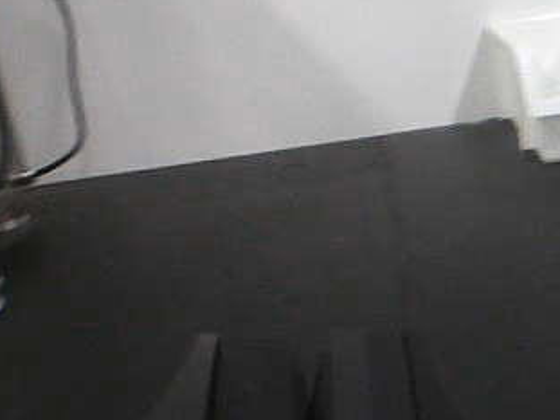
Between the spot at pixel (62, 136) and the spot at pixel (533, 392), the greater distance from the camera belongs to the spot at pixel (62, 136).
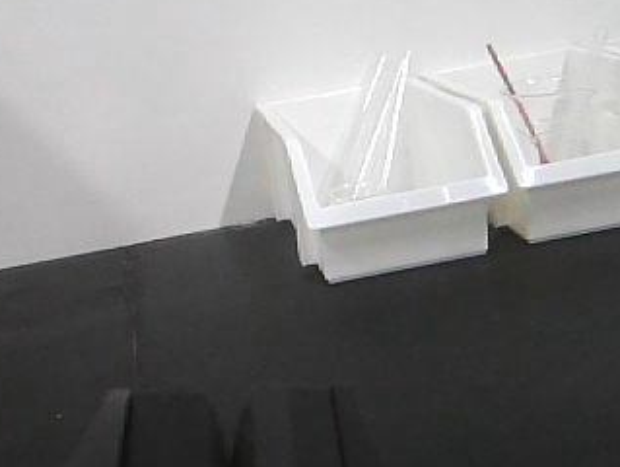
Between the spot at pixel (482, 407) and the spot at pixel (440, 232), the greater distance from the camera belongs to the spot at pixel (440, 232).
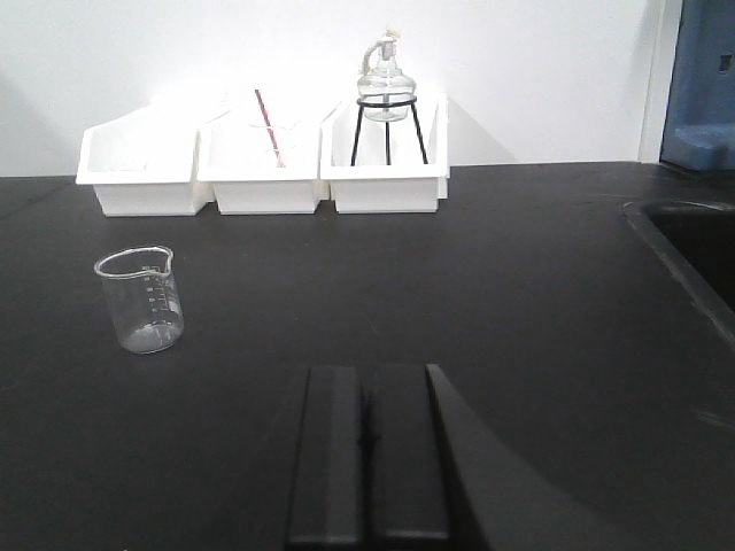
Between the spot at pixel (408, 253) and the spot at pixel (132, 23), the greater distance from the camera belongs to the spot at pixel (132, 23).
